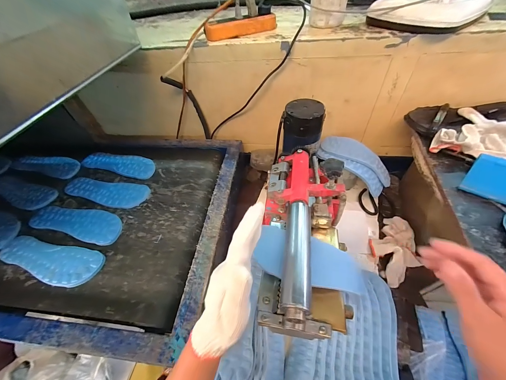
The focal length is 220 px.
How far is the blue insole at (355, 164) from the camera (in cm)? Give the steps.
Edges: (323, 138), (389, 185)
True span: about 23.8 cm
Apparent span = sqrt((389 - 323)^2 + (185 - 138)^2) = 81 px
Depth = focal length * true span / apparent span = 220 * 23.8 / 81 = 64.6 cm
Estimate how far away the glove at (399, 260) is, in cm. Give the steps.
Edges: (398, 216), (393, 288)
True span: about 18.2 cm
Apparent span = sqrt((398 - 393)^2 + (288 - 216)^2) = 72 px
Depth = focal length * true span / apparent span = 220 * 18.2 / 72 = 55.6 cm
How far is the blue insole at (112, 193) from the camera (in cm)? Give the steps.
Edges: (64, 189), (147, 198)
True span: about 23.9 cm
Apparent span = sqrt((147 - 64)^2 + (198 - 189)^2) = 83 px
Depth = focal length * true span / apparent span = 220 * 23.9 / 83 = 63.3 cm
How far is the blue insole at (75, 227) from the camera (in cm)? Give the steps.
Edges: (34, 213), (121, 233)
True span: about 22.5 cm
Apparent span = sqrt((121 - 34)^2 + (233 - 213)^2) = 89 px
Depth = focal length * true span / apparent span = 220 * 22.5 / 89 = 55.6 cm
